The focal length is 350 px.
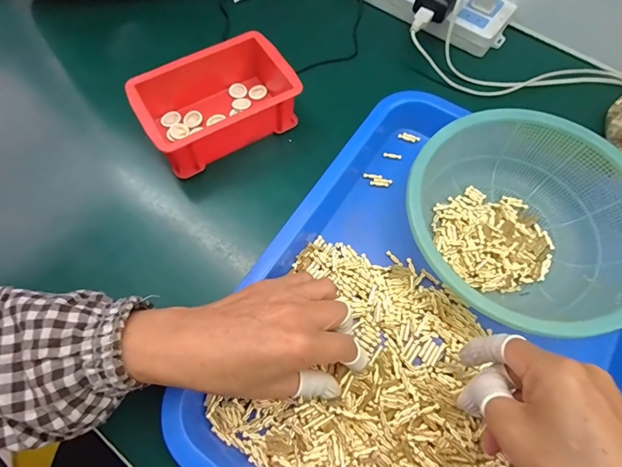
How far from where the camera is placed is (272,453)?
25.6cm

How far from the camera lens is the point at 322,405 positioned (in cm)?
26.8

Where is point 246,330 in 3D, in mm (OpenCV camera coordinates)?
(-41, 60, 218)

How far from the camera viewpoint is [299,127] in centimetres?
39.1

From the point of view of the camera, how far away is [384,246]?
1.088 feet

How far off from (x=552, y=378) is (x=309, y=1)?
52.8 cm

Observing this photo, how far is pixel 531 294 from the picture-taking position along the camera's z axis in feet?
1.027

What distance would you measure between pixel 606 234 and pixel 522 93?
0.638 feet

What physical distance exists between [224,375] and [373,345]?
0.438 ft

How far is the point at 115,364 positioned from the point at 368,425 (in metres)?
0.181

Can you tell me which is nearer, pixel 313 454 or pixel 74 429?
pixel 74 429

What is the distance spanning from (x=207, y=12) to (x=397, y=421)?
0.530 m

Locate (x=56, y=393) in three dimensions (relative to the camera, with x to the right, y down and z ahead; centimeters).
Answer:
(-15.3, 9.6, 20.5)

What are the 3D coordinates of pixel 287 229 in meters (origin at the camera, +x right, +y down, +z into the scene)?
(-0.020, -0.004, 0.300)

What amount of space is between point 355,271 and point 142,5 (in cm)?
45.8

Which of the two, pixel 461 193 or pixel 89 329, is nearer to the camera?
pixel 89 329

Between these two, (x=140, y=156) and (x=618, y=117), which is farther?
(x=140, y=156)

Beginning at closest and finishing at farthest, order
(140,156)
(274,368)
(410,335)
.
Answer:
(274,368), (410,335), (140,156)

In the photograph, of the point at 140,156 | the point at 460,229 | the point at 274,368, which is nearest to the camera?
the point at 274,368

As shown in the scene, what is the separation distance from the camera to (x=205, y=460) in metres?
0.240

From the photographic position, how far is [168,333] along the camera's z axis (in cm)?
21.5

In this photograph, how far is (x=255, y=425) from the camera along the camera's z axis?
26.3 cm

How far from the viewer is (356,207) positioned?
13.68 inches
